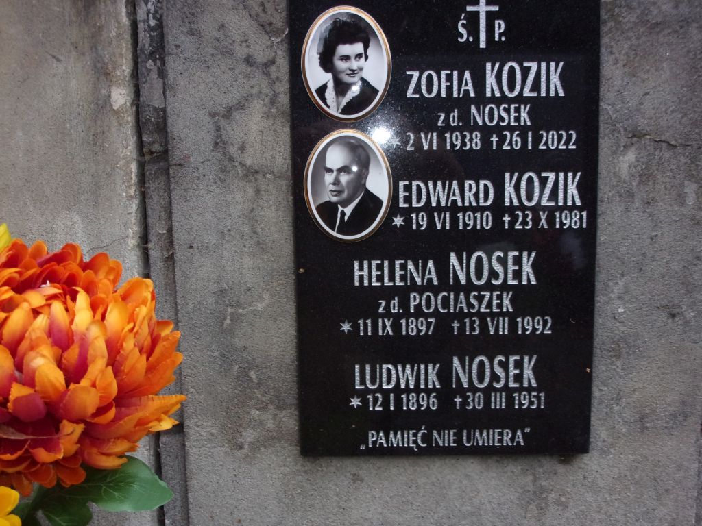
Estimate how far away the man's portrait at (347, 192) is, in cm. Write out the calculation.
Edges: (347, 129), (347, 240)
Real size ~ 10.0 cm
Apparent size = 240 - 129 = 111 px
Focal length ~ 870 px
Depth = focal length * real size / apparent size = 870 * 10.0 / 111 = 78.4 cm
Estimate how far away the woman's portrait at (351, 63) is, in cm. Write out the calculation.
Edges: (346, 5), (346, 120)
Real size ~ 10.1 cm
Apparent size = 120 - 5 = 115 px
Depth = focal length * real size / apparent size = 870 * 10.1 / 115 = 76.4 cm
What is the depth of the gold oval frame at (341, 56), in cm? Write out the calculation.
Edges: (346, 5), (346, 120)
Real size ~ 10.1 cm
Apparent size = 120 - 5 = 115 px
Depth = focal length * real size / apparent size = 870 * 10.1 / 115 = 76.4 cm
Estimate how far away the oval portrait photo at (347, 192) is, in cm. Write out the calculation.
Edges: (347, 129), (347, 240)
Real size ~ 10.0 cm
Apparent size = 240 - 129 = 111 px
Depth = focal length * real size / apparent size = 870 * 10.0 / 111 = 78.4 cm
